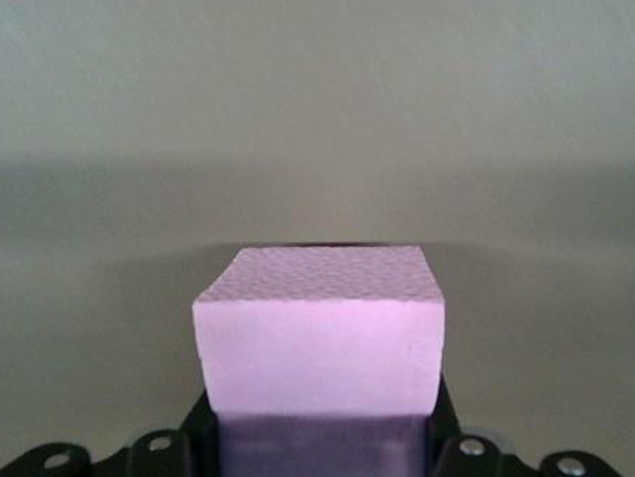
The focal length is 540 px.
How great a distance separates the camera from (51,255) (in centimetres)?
20.9

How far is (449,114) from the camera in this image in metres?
0.189

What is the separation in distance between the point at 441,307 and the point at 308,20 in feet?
0.378

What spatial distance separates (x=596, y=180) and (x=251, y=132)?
0.129m

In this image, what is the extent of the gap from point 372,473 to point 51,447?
72 millimetres

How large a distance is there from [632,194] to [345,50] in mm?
120

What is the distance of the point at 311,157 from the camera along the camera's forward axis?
0.195 m

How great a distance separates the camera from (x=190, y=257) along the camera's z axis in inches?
8.13

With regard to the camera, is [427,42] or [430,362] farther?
[427,42]

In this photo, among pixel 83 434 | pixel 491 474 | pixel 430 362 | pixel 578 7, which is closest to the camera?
pixel 491 474

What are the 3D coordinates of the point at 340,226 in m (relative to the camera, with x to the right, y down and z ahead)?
(0.009, -0.005, 0.201)

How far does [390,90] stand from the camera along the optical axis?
0.188m

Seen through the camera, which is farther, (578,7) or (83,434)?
(83,434)

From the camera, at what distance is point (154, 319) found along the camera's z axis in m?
0.213

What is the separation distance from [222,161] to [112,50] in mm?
53

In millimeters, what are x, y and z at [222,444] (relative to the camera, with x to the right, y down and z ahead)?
(-24, 52, 140)

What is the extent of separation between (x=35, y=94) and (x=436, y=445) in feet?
0.576

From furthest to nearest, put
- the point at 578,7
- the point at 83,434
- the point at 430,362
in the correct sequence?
the point at 83,434 → the point at 578,7 → the point at 430,362

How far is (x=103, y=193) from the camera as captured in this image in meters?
0.202

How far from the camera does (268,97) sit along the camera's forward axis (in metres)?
0.191

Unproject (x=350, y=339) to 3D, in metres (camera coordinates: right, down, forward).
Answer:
(0.008, 0.023, 0.125)

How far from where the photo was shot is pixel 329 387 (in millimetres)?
129
